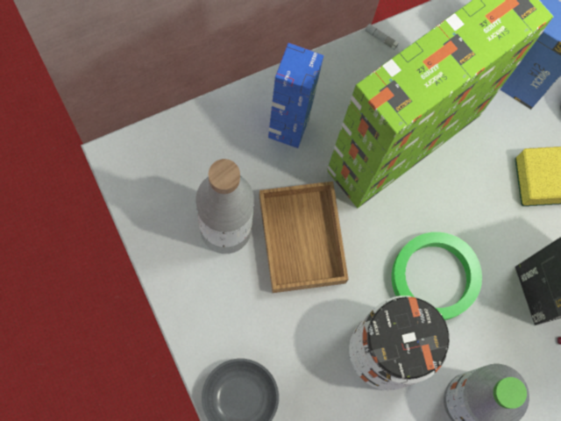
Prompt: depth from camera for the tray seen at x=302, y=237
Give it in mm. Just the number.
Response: 1127

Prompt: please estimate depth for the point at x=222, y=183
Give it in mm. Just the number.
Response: 902

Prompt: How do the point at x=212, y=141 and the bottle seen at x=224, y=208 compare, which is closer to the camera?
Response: bottle seen at x=224, y=208

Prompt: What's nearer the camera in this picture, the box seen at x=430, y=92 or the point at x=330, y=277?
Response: box seen at x=430, y=92

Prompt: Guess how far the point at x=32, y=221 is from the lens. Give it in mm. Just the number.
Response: 2081

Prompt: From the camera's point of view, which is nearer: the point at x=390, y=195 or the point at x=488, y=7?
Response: point at x=488, y=7

